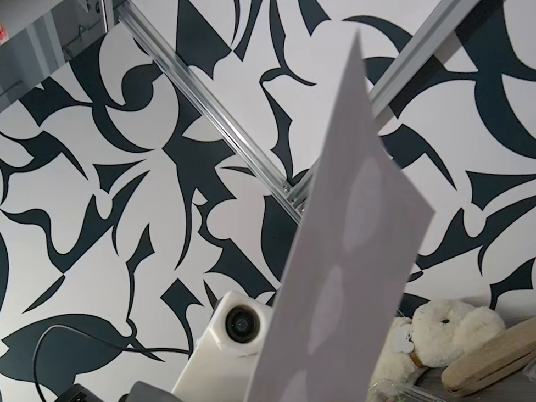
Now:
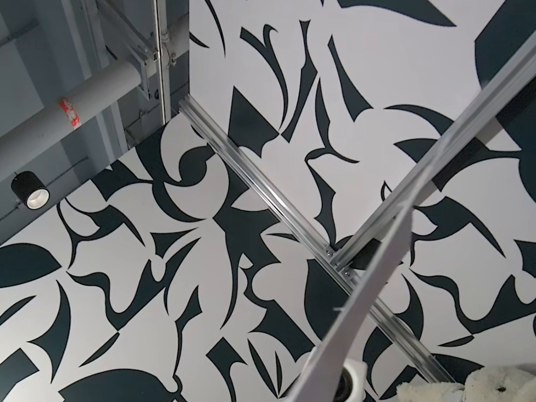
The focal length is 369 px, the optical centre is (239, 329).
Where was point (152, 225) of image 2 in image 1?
[95, 155]
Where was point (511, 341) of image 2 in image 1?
[456, 275]
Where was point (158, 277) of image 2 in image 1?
[104, 214]
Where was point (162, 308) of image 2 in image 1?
[110, 248]
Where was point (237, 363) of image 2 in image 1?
[193, 305]
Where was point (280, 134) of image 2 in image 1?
[232, 50]
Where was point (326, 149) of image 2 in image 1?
[282, 69]
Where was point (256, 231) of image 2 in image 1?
[210, 164]
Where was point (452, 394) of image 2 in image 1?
[401, 327]
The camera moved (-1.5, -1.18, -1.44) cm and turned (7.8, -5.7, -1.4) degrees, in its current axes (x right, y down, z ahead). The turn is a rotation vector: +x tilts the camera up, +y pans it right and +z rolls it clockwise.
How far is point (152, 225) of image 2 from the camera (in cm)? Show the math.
In image 1: (95, 155)
Lens distortion: small, but non-square pixels can throw off triangulation
Estimated depth ~ 83.8 cm
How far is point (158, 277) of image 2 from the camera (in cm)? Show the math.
In image 1: (104, 214)
Lens distortion: small, but non-square pixels can throw off triangulation
Estimated depth ~ 81.7 cm
